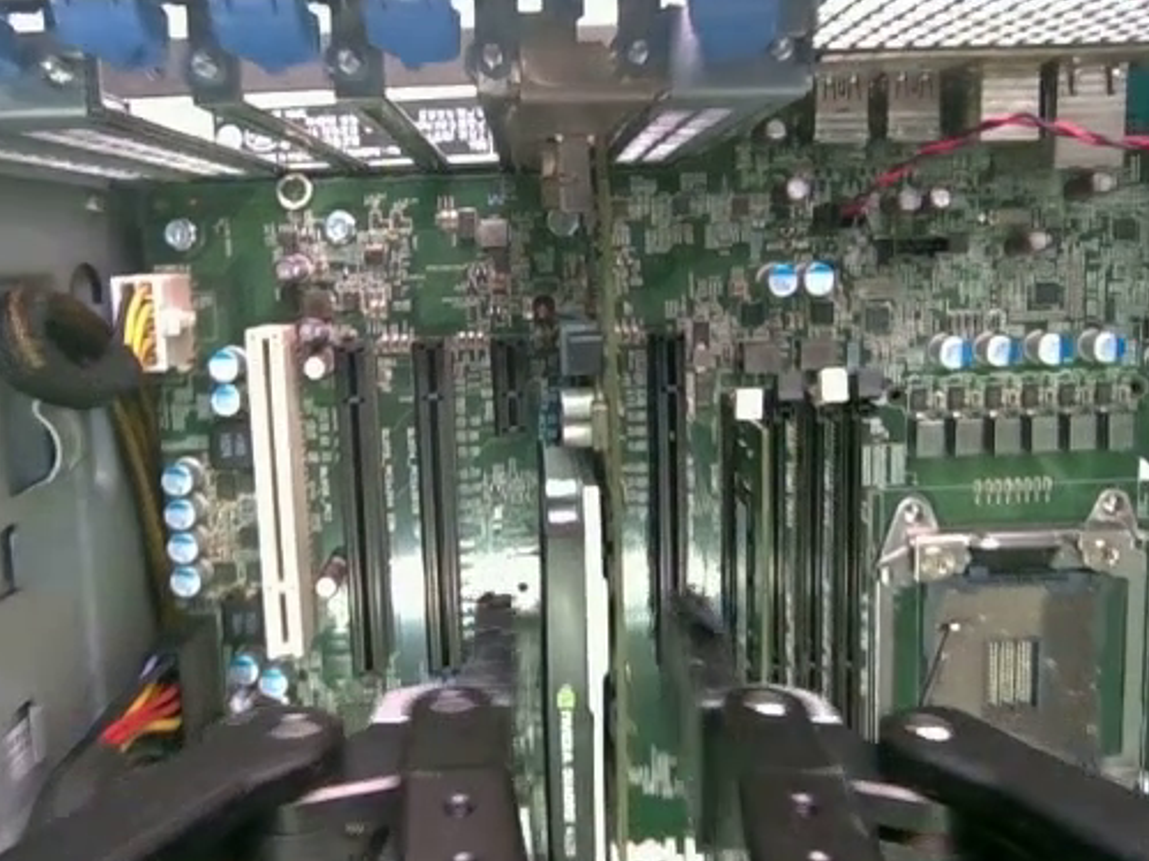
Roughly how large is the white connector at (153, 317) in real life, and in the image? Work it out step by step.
True size ≈ 2.3 cm
Endpoints: (150, 275), (157, 371)
Size in the image = sqrt((157 - 150)^2 + (371 - 275)^2) = 96 px
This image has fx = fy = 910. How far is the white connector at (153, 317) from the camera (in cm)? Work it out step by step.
Depth = focal length * true size / size in the image = 910 * 2.3 / 96 = 21.8 cm
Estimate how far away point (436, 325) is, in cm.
24.0
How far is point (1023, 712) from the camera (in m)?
0.252
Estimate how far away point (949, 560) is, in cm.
24.4
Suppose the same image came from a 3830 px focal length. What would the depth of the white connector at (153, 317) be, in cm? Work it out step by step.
Depth = focal length * true size / size in the image = 3830 * 2.3 / 96 = 91.8 cm
